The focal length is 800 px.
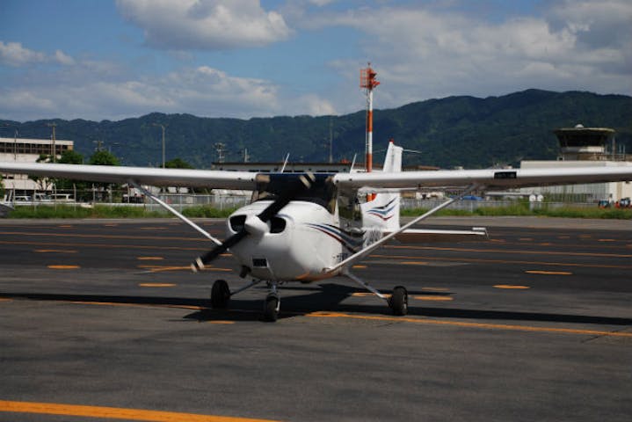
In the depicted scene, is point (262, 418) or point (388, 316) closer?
point (262, 418)

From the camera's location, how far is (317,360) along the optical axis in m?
8.23

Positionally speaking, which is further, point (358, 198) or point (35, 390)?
point (358, 198)

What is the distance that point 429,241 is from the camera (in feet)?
48.4

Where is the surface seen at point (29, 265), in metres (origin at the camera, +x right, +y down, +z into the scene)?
(-6.78, 1.30, 18.95)

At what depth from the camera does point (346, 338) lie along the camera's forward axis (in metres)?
9.70

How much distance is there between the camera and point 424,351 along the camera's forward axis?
8898 millimetres

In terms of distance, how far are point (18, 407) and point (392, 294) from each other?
682 cm

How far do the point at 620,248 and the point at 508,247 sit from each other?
433 cm

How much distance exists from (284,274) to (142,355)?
9.00ft

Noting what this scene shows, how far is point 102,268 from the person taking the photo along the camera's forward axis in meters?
18.9

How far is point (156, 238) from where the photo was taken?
31.2m

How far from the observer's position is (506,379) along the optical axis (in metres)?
7.45

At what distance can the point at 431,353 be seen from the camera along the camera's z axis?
874cm

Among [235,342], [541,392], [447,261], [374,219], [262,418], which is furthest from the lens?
[447,261]

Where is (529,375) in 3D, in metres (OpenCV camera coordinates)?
(2.04, 1.57, 7.64)

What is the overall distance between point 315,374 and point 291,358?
0.83 m

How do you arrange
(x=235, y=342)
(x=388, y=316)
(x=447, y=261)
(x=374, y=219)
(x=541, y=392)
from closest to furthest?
(x=541, y=392)
(x=235, y=342)
(x=388, y=316)
(x=374, y=219)
(x=447, y=261)

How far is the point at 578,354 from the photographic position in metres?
8.86

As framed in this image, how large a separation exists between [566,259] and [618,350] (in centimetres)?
1531

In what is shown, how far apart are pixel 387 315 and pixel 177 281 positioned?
5.76 meters

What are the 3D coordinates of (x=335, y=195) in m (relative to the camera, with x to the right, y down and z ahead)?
(0.29, -0.23, 11.99)

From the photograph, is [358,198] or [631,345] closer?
[631,345]
